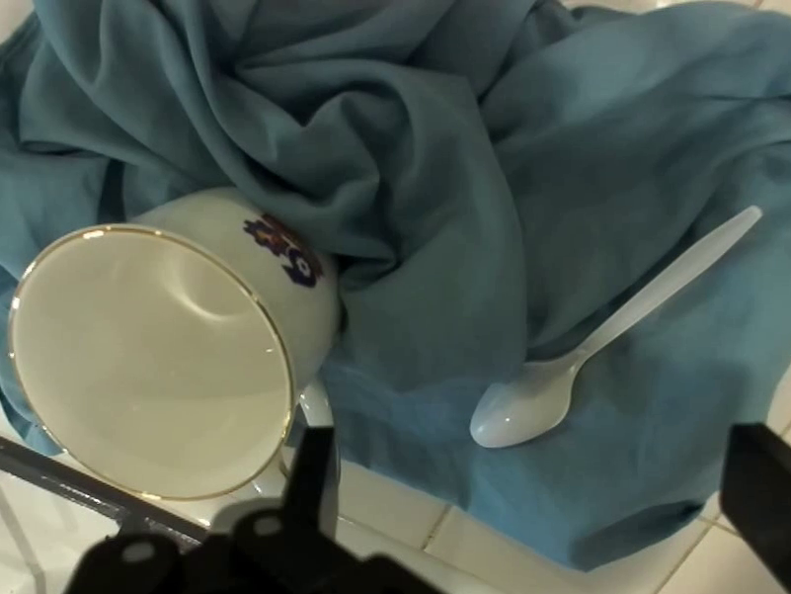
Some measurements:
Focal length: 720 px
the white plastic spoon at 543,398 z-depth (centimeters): 29
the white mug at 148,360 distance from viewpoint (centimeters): 22
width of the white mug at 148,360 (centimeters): 9
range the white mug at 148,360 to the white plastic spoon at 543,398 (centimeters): 15
